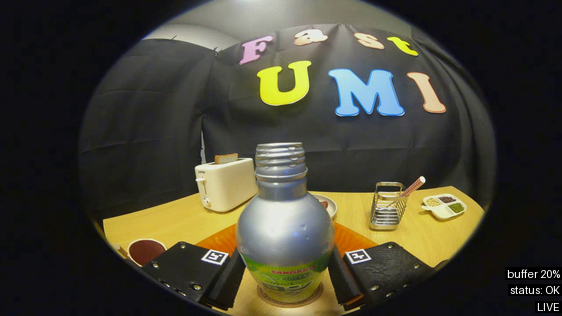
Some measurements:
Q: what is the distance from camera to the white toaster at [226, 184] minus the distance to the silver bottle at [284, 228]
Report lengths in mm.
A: From the camera, the white toaster at [226, 184] is more distant than the silver bottle at [284, 228] by 346 millimeters.
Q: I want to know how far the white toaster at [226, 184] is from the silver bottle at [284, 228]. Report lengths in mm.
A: In the real scene, the white toaster at [226, 184] and the silver bottle at [284, 228] are separated by 391 millimeters, point to point.
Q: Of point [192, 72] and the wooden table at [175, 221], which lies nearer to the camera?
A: Out of point [192, 72] and the wooden table at [175, 221], closest to the camera is the wooden table at [175, 221].
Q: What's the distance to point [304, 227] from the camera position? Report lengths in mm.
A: The range from the camera to point [304, 227] is 70 millimeters.
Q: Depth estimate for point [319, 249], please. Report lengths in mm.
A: The estimated depth of point [319, 249] from the camera is 68 millimeters.
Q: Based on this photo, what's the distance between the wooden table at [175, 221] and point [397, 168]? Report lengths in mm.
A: The 3D distance between the wooden table at [175, 221] and point [397, 168] comes to 858 millimeters.
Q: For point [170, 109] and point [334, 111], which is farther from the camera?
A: From the camera's viewpoint, the farther of point [170, 109] and point [334, 111] is point [170, 109].
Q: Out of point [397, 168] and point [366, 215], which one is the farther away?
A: When point [397, 168] and point [366, 215] are compared by camera distance, the farther is point [397, 168].
